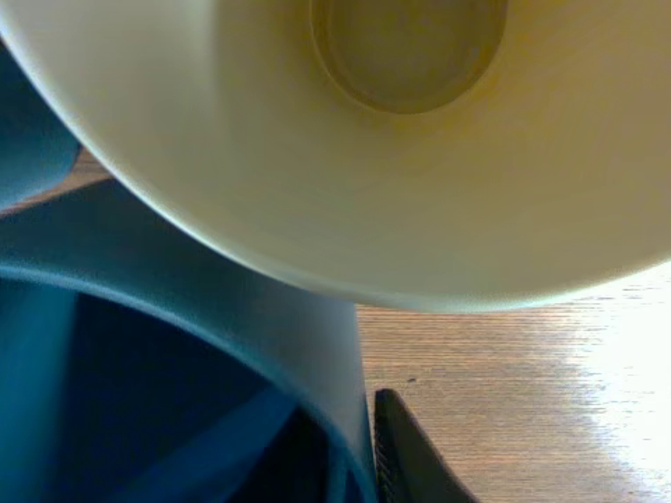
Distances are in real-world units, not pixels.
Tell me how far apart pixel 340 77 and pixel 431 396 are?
174mm

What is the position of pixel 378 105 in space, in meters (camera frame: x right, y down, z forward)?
(0.018, -0.060, 0.185)

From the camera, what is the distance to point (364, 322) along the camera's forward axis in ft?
0.790

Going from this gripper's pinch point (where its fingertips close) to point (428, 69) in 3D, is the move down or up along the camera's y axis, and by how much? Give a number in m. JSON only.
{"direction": "up", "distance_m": 0.107}

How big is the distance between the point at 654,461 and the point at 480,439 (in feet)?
0.331

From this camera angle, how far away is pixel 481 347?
237 mm

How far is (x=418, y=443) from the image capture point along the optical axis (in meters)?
0.069

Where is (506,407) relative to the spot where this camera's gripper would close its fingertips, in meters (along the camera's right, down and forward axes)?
(0.092, 0.053, 0.154)

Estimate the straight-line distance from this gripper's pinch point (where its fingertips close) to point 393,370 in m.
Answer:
0.160

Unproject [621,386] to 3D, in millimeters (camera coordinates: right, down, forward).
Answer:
(154, 73, 235)

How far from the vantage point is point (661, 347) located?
225mm

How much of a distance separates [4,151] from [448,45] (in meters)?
0.180

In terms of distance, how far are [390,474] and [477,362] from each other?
192mm

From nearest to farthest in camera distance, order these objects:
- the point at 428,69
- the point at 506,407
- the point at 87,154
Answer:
the point at 428,69 → the point at 87,154 → the point at 506,407

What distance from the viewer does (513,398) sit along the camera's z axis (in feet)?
0.808

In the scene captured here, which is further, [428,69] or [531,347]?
[531,347]

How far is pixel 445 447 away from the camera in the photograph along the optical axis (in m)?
0.263

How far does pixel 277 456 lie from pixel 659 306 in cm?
22.8

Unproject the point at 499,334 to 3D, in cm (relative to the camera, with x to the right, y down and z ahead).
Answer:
(8.6, 4.4, 23.3)

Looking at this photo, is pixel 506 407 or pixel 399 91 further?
pixel 506 407

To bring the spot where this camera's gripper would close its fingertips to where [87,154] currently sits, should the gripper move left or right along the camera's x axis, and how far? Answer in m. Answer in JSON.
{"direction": "left", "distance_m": 0.124}

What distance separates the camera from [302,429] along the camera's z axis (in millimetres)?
74

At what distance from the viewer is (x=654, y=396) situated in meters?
0.235

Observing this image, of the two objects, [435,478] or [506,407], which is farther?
[506,407]

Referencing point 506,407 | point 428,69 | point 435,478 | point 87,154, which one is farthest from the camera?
point 506,407

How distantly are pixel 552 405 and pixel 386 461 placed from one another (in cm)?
21.7

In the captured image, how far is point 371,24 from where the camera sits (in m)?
0.180
